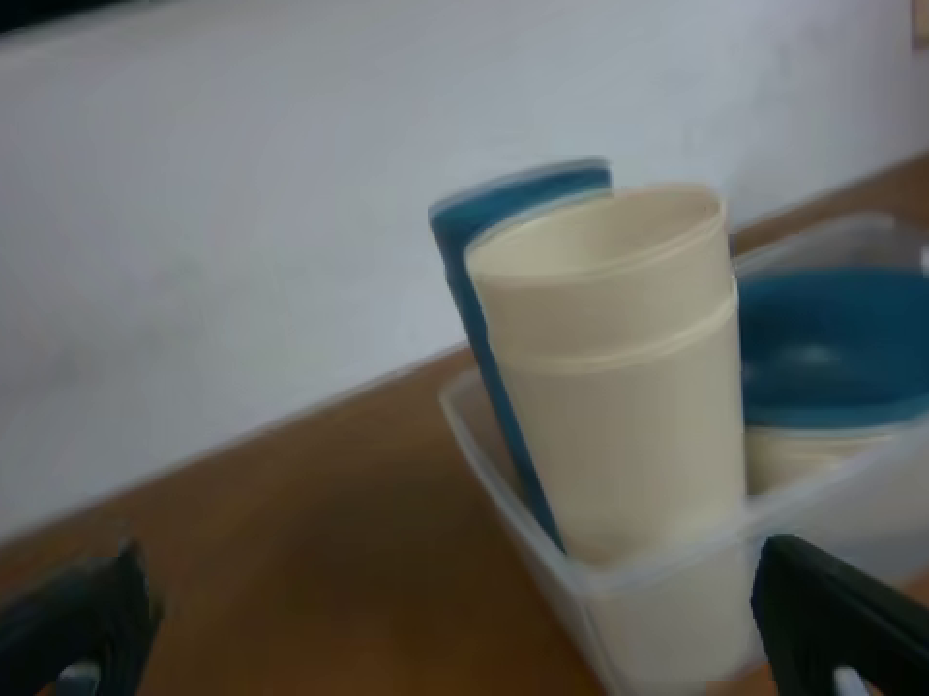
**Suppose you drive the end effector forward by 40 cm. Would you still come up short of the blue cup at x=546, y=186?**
No.

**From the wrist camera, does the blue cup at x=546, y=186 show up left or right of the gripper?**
Right, I think.

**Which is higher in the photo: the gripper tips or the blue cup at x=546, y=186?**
In the photo, the blue cup at x=546, y=186 appears higher than the gripper tips.

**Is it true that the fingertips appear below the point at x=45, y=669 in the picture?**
No.

